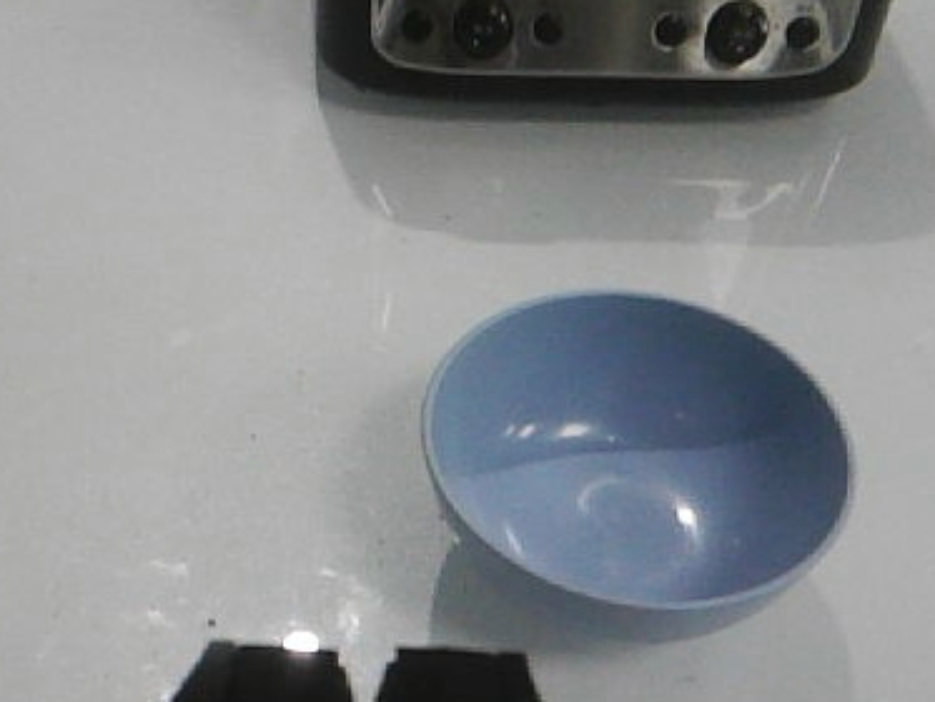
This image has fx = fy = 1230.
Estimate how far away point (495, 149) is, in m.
0.590
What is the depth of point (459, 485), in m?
0.426
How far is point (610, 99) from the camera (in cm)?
59.4
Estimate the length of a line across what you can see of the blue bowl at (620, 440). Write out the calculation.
Physical size ~ 13.4 cm
Edge pixels: (431, 382), (840, 518)
Apparent size = sqrt((840 - 431)**2 + (518 - 382)**2) = 431 px
